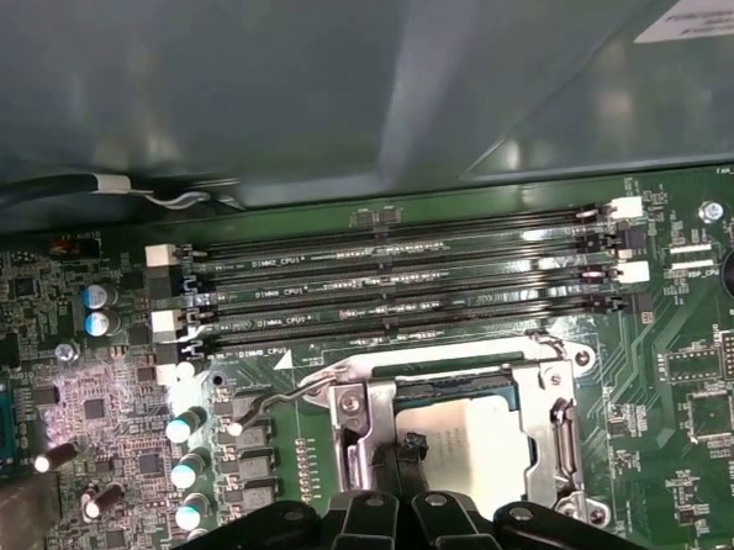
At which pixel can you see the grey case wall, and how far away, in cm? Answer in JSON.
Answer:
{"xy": [342, 74], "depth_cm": 7.7}

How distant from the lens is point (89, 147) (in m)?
0.101

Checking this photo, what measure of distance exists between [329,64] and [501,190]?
0.110 metres

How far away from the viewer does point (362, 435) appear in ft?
0.538

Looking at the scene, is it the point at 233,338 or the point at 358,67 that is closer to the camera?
the point at 358,67

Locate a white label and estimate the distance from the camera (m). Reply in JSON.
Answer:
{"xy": [701, 17], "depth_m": 0.065}

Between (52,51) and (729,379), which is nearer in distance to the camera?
(52,51)

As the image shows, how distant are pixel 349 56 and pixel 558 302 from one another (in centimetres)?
12.7

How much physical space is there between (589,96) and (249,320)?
0.400ft

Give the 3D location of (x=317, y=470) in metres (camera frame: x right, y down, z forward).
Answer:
(-0.017, 0.068, 0.169)

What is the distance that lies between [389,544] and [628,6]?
92 millimetres

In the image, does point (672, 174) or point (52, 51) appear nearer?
point (52, 51)

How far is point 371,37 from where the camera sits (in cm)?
6.6

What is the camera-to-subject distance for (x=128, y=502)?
0.168 metres

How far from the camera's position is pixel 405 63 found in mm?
75

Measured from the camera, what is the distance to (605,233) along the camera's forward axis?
16.2cm

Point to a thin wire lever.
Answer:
(280, 398)

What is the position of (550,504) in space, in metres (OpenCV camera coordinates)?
(0.062, 0.078, 0.164)

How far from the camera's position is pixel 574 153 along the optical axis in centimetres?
14.2

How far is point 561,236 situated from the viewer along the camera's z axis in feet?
0.554
